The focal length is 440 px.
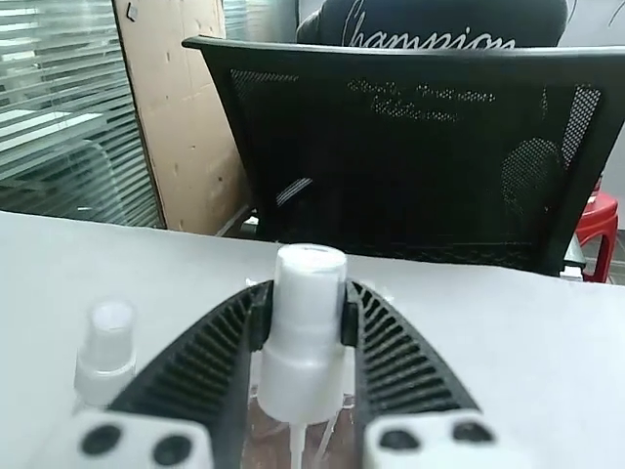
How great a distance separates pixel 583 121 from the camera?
0.454m

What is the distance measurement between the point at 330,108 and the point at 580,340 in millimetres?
341

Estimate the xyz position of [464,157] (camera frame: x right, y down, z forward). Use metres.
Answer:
(0.163, -0.090, 0.513)

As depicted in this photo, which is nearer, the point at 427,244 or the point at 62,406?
the point at 62,406

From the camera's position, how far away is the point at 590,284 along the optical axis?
1.432 feet

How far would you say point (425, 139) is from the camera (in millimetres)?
502

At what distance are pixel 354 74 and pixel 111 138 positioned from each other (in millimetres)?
823

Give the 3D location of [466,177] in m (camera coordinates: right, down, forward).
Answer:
(0.173, -0.070, 0.534)

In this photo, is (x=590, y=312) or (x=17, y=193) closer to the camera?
(x=590, y=312)

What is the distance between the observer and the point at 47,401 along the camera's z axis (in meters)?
0.310

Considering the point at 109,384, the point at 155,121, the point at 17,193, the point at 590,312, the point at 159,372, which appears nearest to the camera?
the point at 159,372

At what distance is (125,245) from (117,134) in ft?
2.264

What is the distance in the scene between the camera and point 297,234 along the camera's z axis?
2.235 feet

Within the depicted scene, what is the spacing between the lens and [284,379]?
0.451ft

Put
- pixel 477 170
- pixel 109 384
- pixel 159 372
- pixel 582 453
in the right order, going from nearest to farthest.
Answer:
pixel 159 372 → pixel 109 384 → pixel 582 453 → pixel 477 170

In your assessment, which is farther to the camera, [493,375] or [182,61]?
[182,61]

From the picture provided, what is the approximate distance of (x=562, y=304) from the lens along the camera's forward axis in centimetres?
41.2

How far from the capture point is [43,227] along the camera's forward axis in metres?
0.526

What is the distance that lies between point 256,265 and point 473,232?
1.007ft

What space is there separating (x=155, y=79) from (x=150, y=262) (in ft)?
2.546

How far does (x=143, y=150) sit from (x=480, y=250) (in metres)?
0.894

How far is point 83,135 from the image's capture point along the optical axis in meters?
0.988

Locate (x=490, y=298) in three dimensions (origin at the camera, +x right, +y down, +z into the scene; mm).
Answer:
(158, 60, 417)
